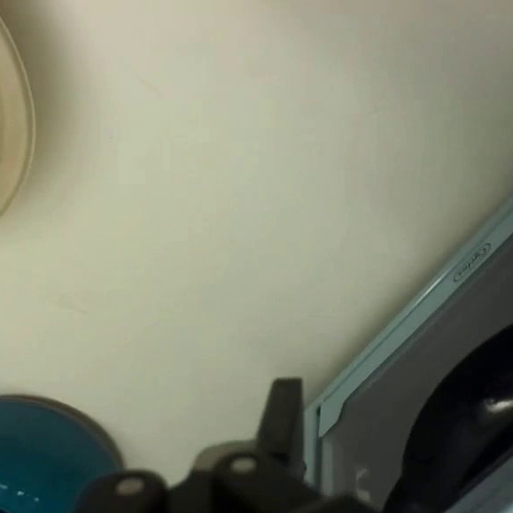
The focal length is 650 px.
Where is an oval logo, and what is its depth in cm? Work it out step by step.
Position in the image: (479, 255)
Opposite edges: (453, 281), (491, 244)
Size in the image = sqrt((491 - 453)^2 + (281 - 244)^2) = 53 px
Real size: about 2.6 cm
Distance = focal length * real size / size in the image = 650 * 2.6 / 53 = 31.9 cm
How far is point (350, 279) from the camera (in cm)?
38.3
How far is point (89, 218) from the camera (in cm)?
36.3
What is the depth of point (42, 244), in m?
0.37
